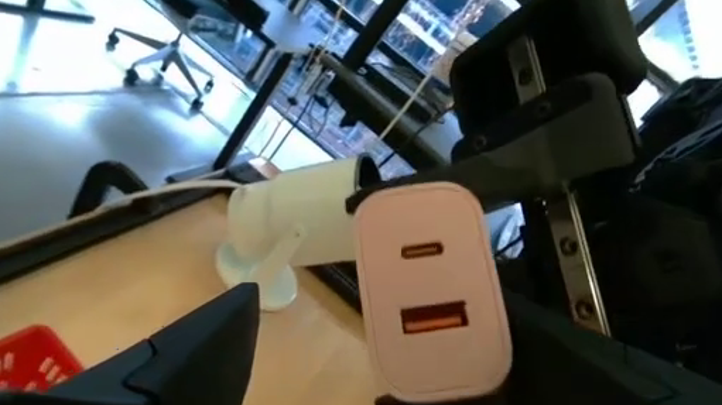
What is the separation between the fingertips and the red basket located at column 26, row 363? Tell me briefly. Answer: Approximately 267 millimetres.
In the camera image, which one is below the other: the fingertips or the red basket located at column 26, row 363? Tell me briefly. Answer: In the camera image, the red basket located at column 26, row 363 is below the fingertips.
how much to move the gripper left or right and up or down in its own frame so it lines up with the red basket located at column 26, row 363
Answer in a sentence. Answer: Move the gripper 196 millimetres left and 121 millimetres down.
